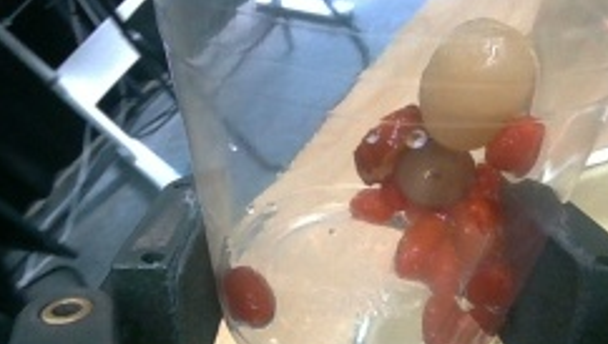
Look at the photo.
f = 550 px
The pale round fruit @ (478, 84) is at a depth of 6.2 cm.
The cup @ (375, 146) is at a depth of 6.9 cm.
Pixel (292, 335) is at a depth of 8.6 cm.
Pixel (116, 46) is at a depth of 169.8 cm.
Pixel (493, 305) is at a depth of 8.2 cm.
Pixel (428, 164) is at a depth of 6.9 cm.
